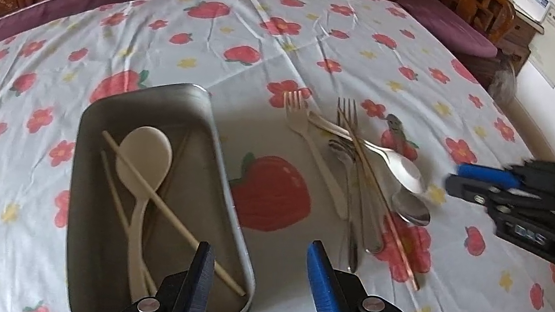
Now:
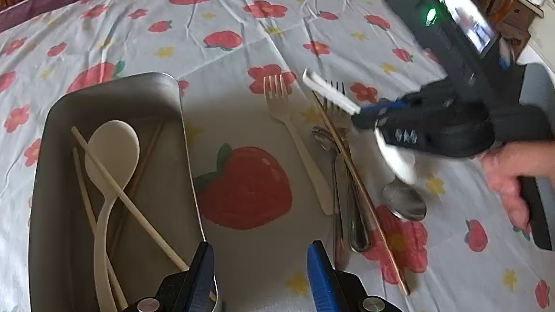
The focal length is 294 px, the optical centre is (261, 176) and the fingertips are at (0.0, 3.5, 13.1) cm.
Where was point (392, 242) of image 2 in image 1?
[400, 245]
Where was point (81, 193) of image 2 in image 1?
[112, 194]
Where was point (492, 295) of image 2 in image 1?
[489, 294]
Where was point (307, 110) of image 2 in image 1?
[323, 124]
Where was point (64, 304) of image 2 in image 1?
[96, 299]
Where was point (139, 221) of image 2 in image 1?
[171, 221]
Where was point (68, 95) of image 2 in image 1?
[100, 100]
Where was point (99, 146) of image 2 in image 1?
[131, 150]
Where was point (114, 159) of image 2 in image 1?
[146, 163]
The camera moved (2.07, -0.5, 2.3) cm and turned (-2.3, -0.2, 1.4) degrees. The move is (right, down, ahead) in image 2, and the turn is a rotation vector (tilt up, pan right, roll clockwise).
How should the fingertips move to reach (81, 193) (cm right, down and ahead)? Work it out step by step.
Same point in image 1: (112, 194)
Lens distortion: too large to triangulate
Depth by eye: about 21.8 cm
Right of the camera: about -15.4 cm
Down from the camera: about 1.5 cm
From the fingertips = (right, down, depth) - fingertips = (-15.4, 1.5, 21.8) - (0.0, 3.5, 13.1) = (-15.4, -2.0, 8.7) cm
Would closing now pinch that exact spot? no
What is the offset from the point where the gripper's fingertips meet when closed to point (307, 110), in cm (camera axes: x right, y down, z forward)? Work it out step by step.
Same point in image 1: (323, 124)
Lens distortion: small
Corrected for the turn = (323, 124) rotated by (2.3, 0.2, -1.4) degrees = (323, 110)
Shift in x = 323 - 307 = 16 px
Pixels from centre = 323 - 261 = 62 px
Depth = (focal length * move right - pixels from centre * move ahead) / shift = (294 * 2.07 - 62 * 2.3) / 16 = (608.58 - 142.6) / 16 = 465.98 / 16 = 29.1 cm
Right of the camera: about 4.7 cm
Down from the camera: about -6.7 cm
From the fingertips = (right, down, depth) - fingertips = (4.7, -6.7, 29.1) - (0.0, 3.5, 13.1) = (4.7, -10.2, 16.0) cm
Would closing now pinch that exact spot? no
